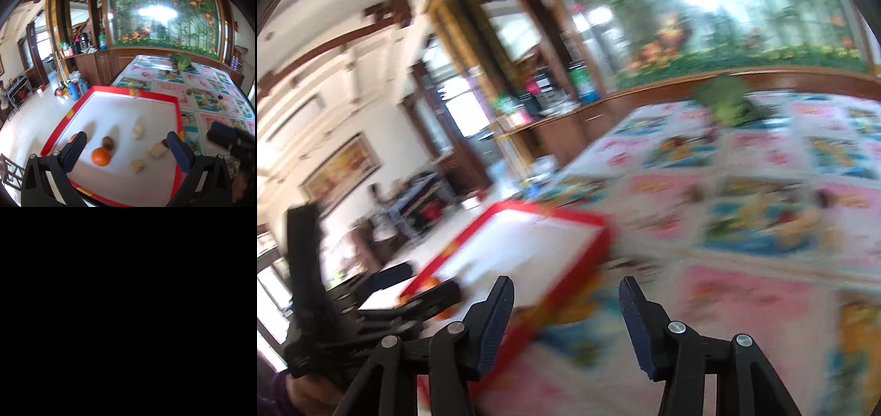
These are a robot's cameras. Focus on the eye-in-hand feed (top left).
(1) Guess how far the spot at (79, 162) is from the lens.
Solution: 0.147 m
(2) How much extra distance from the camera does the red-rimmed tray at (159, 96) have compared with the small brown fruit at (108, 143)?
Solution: 0.095 m
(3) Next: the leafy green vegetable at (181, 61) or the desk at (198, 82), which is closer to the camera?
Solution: the desk
